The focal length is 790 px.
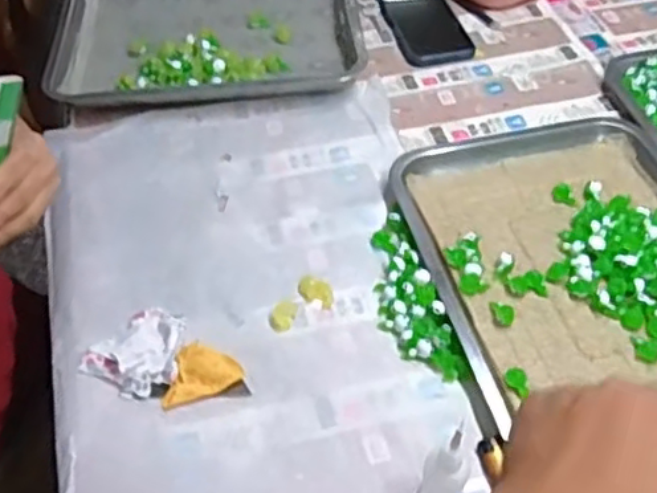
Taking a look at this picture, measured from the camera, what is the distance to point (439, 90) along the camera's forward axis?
882 mm

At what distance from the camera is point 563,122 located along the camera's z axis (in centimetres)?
82.7

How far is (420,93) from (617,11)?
0.964 ft

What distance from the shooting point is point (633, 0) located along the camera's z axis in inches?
38.90

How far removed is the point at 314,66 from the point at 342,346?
0.39m

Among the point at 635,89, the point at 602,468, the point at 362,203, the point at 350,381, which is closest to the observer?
the point at 602,468

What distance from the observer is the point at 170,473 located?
56.9 centimetres

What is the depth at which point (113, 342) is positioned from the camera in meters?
0.65

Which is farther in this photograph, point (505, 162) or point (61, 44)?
point (61, 44)

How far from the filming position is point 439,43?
94.0 centimetres

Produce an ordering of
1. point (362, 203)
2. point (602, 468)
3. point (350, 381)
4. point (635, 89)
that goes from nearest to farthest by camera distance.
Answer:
point (602, 468), point (350, 381), point (362, 203), point (635, 89)

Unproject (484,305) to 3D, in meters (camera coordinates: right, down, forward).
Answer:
(0.131, 0.049, 0.666)

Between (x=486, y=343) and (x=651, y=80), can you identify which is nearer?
(x=486, y=343)

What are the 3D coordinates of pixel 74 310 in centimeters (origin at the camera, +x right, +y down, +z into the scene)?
(-21.8, 5.5, 68.2)

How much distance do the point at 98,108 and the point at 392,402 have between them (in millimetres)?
490

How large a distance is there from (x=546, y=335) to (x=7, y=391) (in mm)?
492

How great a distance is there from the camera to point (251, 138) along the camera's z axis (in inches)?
32.75

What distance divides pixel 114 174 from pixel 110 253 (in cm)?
11.6

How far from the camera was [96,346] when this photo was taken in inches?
25.57

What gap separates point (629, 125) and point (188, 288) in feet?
1.54

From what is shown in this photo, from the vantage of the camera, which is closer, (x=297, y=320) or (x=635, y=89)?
(x=297, y=320)

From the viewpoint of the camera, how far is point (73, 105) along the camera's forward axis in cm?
88.2

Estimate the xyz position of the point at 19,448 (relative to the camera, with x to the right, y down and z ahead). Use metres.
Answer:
(-0.291, 0.190, 0.744)
